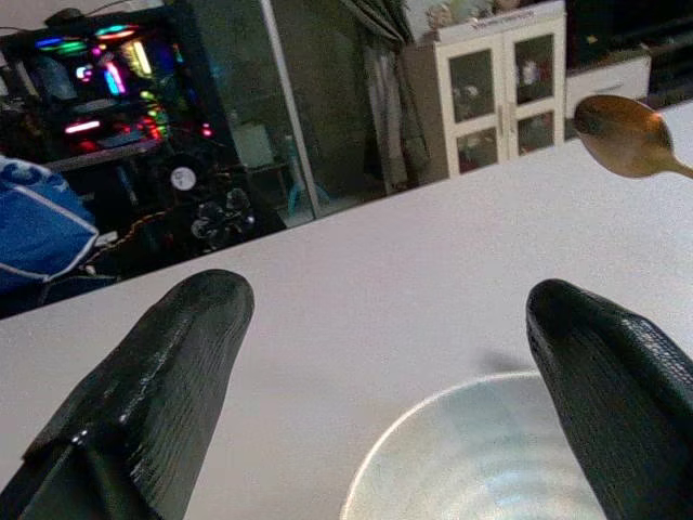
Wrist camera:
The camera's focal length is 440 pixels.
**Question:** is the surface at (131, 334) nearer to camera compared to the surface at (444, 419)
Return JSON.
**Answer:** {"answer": true}

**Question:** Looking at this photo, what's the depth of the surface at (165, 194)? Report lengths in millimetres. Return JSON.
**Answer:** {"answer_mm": 873}

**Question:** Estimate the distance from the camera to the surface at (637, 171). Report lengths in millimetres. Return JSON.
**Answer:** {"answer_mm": 260}

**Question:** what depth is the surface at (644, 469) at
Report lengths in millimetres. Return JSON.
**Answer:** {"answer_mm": 65}

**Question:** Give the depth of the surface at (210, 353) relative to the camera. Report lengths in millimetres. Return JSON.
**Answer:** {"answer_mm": 80}

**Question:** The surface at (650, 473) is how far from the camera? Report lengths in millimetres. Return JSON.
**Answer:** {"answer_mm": 64}

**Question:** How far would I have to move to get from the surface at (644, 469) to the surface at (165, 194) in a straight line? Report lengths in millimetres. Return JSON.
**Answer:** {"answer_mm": 922}

